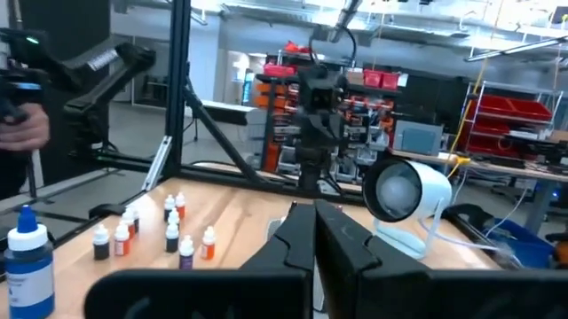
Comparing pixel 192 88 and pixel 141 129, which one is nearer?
pixel 192 88

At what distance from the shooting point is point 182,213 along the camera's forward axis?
543 mm

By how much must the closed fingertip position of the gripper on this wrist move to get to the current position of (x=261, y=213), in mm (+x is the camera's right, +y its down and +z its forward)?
(-61, 95, 504)

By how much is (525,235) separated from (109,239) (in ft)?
9.750

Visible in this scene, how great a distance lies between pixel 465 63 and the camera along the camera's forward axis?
4.340m

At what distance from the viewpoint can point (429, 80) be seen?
423.7 centimetres

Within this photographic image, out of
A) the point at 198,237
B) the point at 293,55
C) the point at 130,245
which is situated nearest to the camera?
the point at 130,245

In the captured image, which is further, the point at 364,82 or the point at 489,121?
the point at 489,121

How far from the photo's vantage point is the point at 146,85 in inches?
176.59

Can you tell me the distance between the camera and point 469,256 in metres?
0.549

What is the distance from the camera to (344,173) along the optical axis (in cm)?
236.6

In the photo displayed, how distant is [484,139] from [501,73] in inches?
56.90

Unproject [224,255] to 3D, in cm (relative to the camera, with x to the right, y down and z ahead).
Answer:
(-9.4, 14.7, 44.6)

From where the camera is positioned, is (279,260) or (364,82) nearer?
(279,260)

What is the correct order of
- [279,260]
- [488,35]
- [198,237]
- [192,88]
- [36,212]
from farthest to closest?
1. [488,35]
2. [36,212]
3. [192,88]
4. [198,237]
5. [279,260]

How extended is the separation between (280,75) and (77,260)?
7.754 feet

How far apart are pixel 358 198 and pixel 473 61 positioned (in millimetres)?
4751

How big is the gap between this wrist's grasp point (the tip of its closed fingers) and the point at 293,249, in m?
0.043

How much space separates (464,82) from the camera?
4206 mm

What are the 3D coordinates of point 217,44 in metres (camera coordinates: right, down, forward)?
(-1.063, -1.832, 4.529)

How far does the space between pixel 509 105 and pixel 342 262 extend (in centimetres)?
472.0

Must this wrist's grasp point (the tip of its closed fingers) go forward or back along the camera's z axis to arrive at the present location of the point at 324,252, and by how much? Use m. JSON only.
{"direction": "back", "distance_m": 0.026}

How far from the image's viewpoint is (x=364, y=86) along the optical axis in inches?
85.72

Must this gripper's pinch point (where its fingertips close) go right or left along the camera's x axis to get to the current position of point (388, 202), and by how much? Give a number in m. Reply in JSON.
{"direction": "right", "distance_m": 0.172}

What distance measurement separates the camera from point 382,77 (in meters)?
2.203

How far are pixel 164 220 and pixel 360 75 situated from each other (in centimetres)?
200.9

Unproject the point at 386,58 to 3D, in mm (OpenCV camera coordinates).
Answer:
(1562, -1588, 4430)
